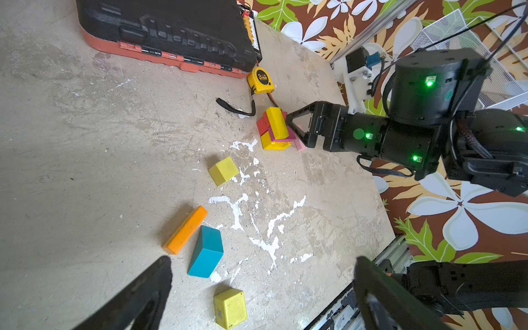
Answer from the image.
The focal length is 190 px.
Operator: If a detector's box for the tower landed squarely on the orange bar, is the box displaced to the right or left of where it belongs? Format: JSON
Robot: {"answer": "left"}
Operator: If the orange bar were slid straight toward the tower, would it move left or right across the image? Format: JSON
Robot: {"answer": "right"}
Operator: In OpenGL-style texture coordinates with v = 0 at the bottom of the image, which has the smaller v, the orange bar or the tower? Format: JSON
Robot: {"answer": "the orange bar"}
Operator: If you spun the picture half a turn, which of the orange bar or the tower would sit higher in the frame? Format: JSON
Robot: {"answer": "the orange bar"}
Operator: Of the statements the tower is nearer or the orange bar is nearer, regarding closeness to the lens, which one is an error? Format: JSON
Robot: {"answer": "the tower is nearer"}
Operator: Comparing closeness to the camera, which of these claims is a mistake: the orange bar is nearer or the tower is nearer? Format: JSON
Robot: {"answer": "the tower is nearer"}
